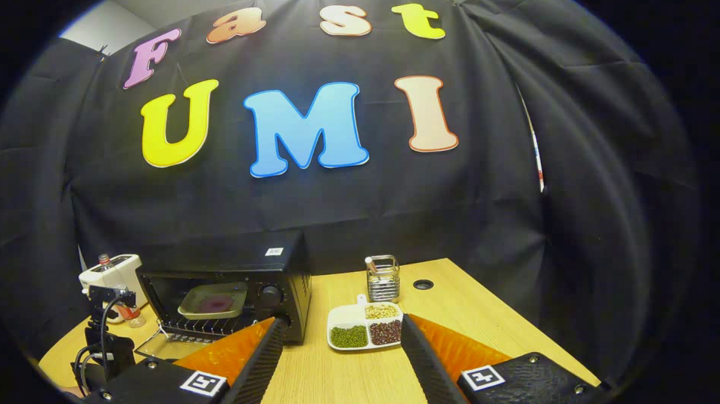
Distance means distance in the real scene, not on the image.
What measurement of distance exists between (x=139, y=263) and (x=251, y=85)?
0.698m

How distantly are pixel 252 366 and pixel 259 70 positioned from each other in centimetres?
82.6

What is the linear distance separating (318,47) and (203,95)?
1.370ft

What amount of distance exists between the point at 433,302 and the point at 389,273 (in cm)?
13.1

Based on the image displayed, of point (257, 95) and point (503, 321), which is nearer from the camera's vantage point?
point (503, 321)

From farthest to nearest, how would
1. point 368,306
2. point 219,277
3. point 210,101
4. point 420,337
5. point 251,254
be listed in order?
point 210,101, point 368,306, point 251,254, point 219,277, point 420,337

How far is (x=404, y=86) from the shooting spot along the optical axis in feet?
2.222

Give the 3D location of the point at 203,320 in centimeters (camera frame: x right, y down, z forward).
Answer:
(-29.7, 25.4, 33.8)

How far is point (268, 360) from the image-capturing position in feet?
0.312

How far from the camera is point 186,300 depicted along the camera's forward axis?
383 millimetres

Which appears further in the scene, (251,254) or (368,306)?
(368,306)

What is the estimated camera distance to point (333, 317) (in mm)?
442

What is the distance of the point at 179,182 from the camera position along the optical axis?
616mm

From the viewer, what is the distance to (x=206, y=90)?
1.958 feet

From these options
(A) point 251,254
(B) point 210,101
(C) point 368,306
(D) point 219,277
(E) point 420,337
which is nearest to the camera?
(E) point 420,337

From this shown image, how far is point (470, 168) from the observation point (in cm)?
71.9

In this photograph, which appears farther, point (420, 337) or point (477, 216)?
point (477, 216)

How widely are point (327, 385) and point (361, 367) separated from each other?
6.7 centimetres

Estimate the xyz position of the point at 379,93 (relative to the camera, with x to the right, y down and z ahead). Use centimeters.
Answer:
(6.5, -37.6, 67.0)

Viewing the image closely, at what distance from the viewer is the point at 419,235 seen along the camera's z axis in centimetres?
72.2

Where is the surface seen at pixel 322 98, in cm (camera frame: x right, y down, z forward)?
(-10.2, -34.7, 64.7)

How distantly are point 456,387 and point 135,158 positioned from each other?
101.1 cm

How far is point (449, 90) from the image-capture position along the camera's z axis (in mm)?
696
